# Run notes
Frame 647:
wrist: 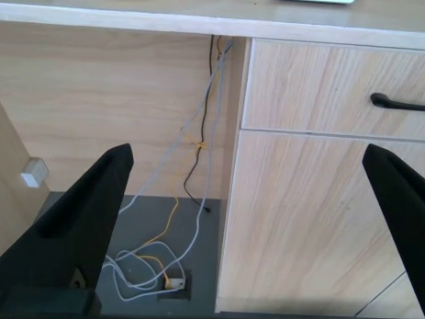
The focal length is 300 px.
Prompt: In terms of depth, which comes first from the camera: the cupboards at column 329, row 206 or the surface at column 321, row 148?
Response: The surface at column 321, row 148

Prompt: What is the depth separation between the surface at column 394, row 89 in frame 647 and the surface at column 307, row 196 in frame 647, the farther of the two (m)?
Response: About 0.155m

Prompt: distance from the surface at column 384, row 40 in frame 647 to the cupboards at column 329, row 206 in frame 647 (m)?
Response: About 0.282m

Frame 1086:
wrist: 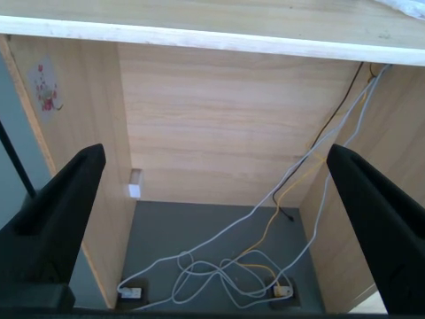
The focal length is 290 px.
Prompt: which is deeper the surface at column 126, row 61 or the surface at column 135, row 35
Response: The surface at column 126, row 61

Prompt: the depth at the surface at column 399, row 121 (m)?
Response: About 0.818m

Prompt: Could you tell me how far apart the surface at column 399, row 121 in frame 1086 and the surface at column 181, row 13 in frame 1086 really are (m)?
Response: About 0.729m

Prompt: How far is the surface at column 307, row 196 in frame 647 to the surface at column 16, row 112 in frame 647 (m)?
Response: About 1.053m

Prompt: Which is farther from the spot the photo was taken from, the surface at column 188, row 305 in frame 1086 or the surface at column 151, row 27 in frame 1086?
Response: The surface at column 188, row 305 in frame 1086

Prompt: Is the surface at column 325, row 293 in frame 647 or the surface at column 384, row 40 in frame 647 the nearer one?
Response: The surface at column 384, row 40 in frame 647

